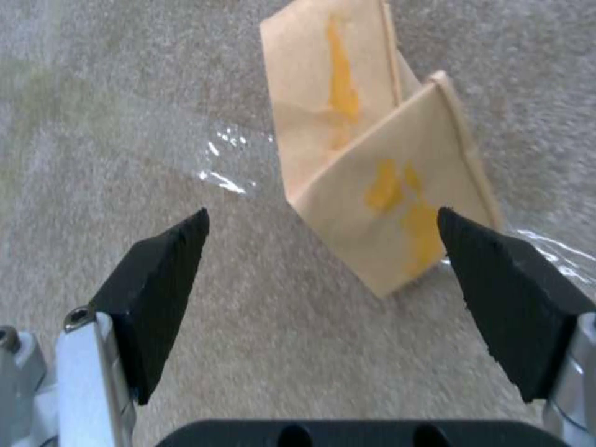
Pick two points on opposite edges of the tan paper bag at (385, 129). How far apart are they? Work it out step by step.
True span ≈ 8.6 cm
Opposite edges: (281, 170), (458, 101)
Span in the image = sqrt((458 - 281)^2 + (170 - 101)^2) = 190 px
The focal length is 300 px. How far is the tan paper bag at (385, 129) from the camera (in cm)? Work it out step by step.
Depth = focal length * true span / span in the image = 300 * 8.6 / 190 = 13.6 cm
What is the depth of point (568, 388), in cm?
7.2
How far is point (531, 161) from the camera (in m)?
0.189
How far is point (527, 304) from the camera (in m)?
0.082
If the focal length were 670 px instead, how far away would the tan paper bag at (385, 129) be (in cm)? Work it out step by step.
Depth = focal length * true span / span in the image = 670 * 8.6 / 190 = 30.3 cm
